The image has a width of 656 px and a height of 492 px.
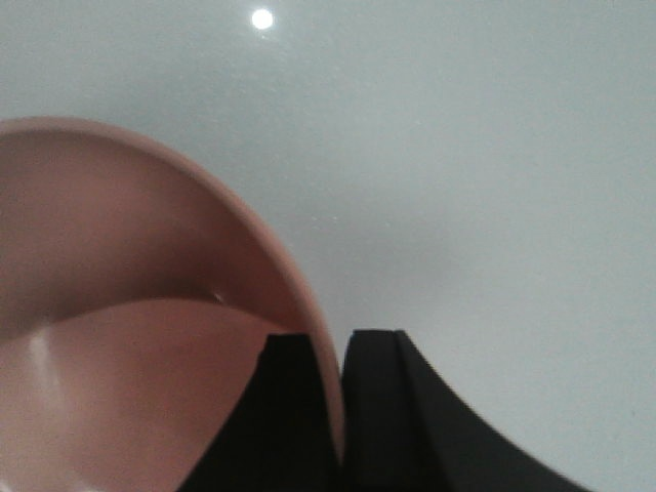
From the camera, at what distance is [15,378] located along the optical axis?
154 millimetres

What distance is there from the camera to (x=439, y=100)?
22.4 cm

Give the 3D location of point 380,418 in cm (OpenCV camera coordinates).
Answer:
(1.0, 3.2, 8.8)

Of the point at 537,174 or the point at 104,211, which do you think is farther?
the point at 537,174

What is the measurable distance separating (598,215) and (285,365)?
0.17 meters

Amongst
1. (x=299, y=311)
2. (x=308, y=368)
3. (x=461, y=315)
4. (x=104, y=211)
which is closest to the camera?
(x=308, y=368)

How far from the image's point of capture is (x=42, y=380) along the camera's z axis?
0.511 ft

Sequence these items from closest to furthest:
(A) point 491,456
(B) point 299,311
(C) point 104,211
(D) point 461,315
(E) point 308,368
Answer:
(A) point 491,456, (E) point 308,368, (C) point 104,211, (B) point 299,311, (D) point 461,315

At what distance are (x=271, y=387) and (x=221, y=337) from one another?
6.7 cm

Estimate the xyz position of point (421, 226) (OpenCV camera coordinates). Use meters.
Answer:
(0.042, -0.004, 0.217)

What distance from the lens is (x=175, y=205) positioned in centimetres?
14.4

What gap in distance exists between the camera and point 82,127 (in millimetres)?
221

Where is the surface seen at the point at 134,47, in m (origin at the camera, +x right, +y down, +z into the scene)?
(-0.087, -0.086, 0.233)

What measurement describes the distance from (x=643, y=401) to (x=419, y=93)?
15.7 centimetres

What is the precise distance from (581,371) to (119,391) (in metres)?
0.17

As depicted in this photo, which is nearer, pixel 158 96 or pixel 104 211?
pixel 104 211

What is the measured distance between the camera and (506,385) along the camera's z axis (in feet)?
0.68

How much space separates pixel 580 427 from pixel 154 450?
163 millimetres

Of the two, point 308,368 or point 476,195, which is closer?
point 308,368

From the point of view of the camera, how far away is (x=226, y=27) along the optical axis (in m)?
0.23

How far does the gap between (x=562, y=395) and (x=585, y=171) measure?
0.307 feet

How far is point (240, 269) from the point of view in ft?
0.51

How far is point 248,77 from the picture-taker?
22.9 centimetres
